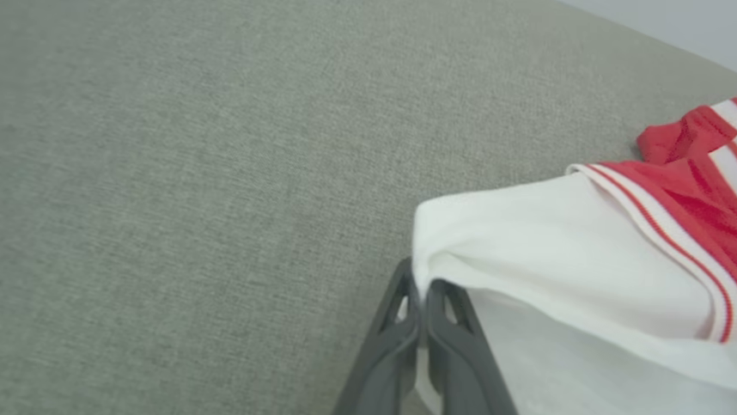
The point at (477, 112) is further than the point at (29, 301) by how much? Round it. Looks like 7 cm.
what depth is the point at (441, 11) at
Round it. Close to 25 cm.
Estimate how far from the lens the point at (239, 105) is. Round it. I'd estimate 18 cm.
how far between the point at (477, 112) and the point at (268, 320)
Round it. It comes to 13 cm.
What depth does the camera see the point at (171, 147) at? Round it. Somewhere near 16 cm.
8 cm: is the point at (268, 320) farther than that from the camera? Yes.
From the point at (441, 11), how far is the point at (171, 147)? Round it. I get 18 cm.
